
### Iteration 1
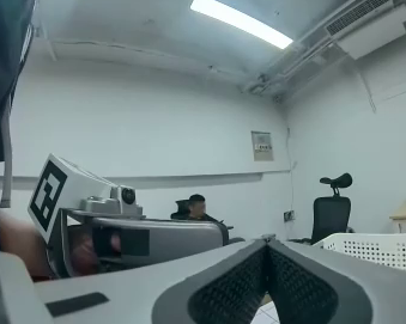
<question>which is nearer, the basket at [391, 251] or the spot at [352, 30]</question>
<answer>the basket at [391, 251]</answer>
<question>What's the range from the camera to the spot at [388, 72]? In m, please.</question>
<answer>1.41 m</answer>
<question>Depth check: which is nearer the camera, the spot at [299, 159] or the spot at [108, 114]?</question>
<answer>the spot at [108, 114]</answer>

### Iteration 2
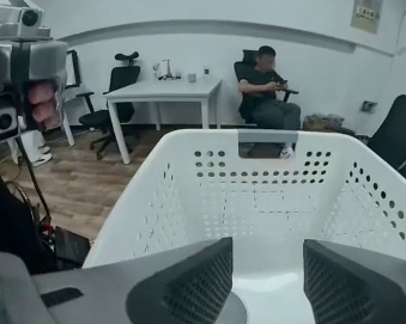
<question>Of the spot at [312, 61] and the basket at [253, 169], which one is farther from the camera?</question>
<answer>the spot at [312, 61]</answer>
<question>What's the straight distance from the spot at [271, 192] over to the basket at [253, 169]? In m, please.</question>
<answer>0.05 m</answer>
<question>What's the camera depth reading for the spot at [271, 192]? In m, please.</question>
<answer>0.26 m</answer>
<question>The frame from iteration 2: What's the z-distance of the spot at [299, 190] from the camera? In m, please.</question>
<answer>0.25 m</answer>
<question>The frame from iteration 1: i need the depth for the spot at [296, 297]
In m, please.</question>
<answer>0.07 m</answer>
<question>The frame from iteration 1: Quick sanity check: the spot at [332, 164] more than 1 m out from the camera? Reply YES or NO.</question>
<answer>YES</answer>
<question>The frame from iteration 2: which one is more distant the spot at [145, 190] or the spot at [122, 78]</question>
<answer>the spot at [122, 78]</answer>
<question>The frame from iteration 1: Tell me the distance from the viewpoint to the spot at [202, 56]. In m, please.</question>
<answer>2.66 m</answer>
